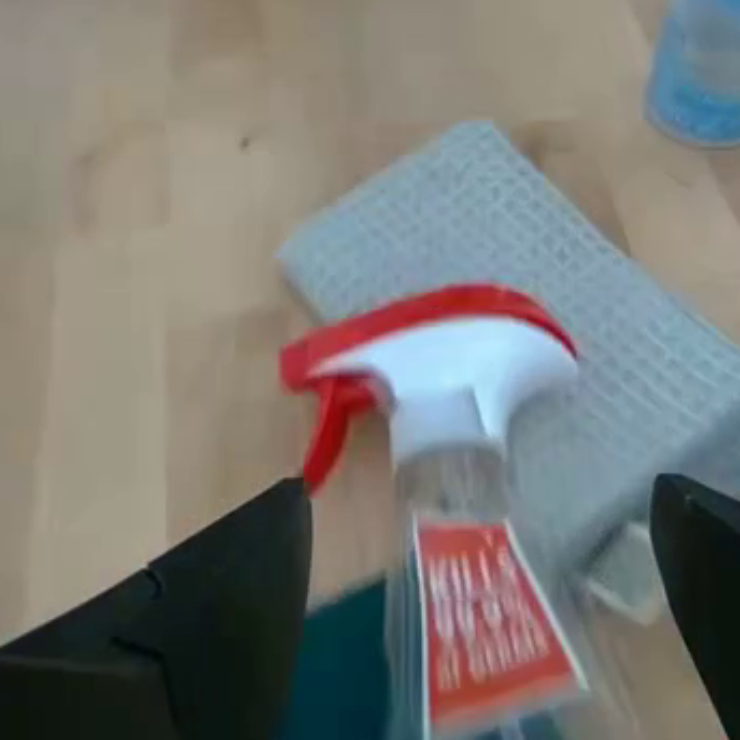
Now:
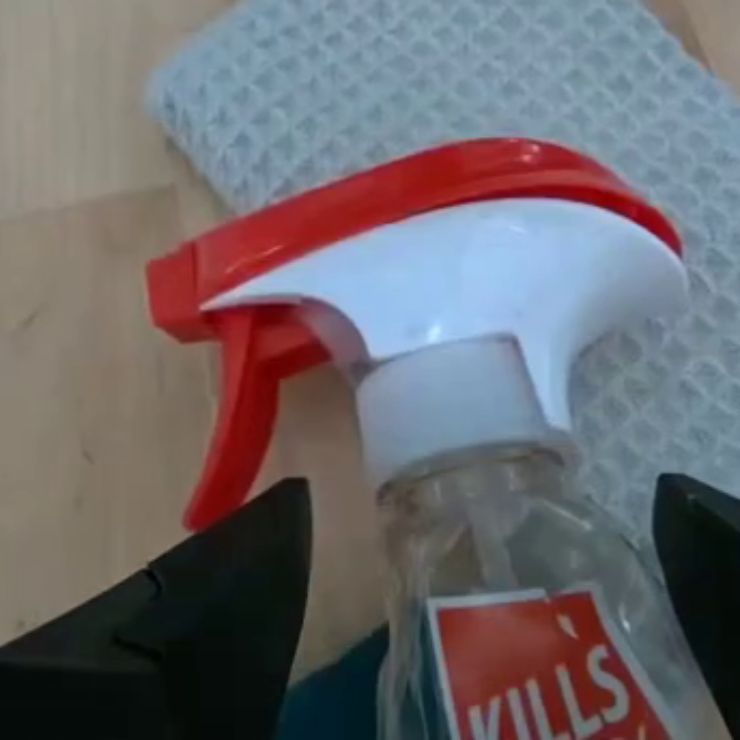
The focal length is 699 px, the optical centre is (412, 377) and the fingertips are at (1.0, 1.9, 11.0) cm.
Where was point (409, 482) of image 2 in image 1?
[413, 469]
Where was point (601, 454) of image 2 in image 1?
[529, 467]
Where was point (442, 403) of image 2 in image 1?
[432, 426]
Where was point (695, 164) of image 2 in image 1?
[603, 302]
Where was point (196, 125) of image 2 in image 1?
[306, 272]
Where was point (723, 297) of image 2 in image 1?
[614, 383]
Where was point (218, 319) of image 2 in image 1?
[316, 380]
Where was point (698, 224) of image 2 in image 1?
[602, 339]
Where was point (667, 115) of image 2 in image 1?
[589, 273]
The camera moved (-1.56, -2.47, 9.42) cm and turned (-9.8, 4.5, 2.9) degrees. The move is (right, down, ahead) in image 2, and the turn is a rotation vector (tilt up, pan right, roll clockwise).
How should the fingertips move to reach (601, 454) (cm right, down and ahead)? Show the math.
In image 1: (529, 467)
Lens distortion: small
Corrected for the turn = (529, 467) rotated by (9.8, -4.5, -2.9) degrees = (474, 342)
Parallax in x = 474 − 601 = -127 px
Pixels from centre = 474 − 412 = 62 px
Depth = (focal length × move right − pixels from centre × move ahead) / parallax = (699 × (-1.56) − 62 × 9.42) / (-127) = (-1090.44 − 584.04) / (-127) = -1674.48 / (-127) = 13.2 cm
Right of the camera = (x − centre x) × depth / focal length = (601 − 412) × 13.2 / 699 = 3.6 cm
Down from the camera = (y − centre y) × depth / focal length = (454 − 377) × 13.2 / 699 = 1.5 cm
Offset = (right, down, depth) − fingertips = (3.6, 1.5, 13.2) − (1.0, 1.9, 11.0) = (2.6, -0.4, 2.2) cm
Would closing now pinch that exact spot? no
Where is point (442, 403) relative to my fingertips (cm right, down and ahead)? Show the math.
In image 1: (432, 426)
Lens distortion: small
Corrected for the turn = (432, 426) rotated by (9.8, -4.5, -2.9) degrees = (376, 306)
Parallax in y = 306 − 403 = -97 px
Pixels from centre = 306 − 377 = -71 px
Depth = (focal length × move down − pixels from centre × move ahead) / parallax = (699 × (-2.47) − (-71) × 9.42) / (-97) = (-1726.53 − (-668.82)) / (-97) = -1057.71 / (-97) = 10.9 cm
Right of the camera = (x − centre x) × depth / focal length = (442 − 412) × 10.9 / 699 = 0.5 cm
Down from the camera = (y − centre y) × depth / focal length = (403 − 377) × 10.9 / 699 = 0.4 cm
Offset = (right, down, depth) − fingertips = (0.5, 0.4, 10.9) − (1.0, 1.9, 11.0) = (-0.5, -1.5, -0.1) cm
Would closing now pinch that exact spot? maybe
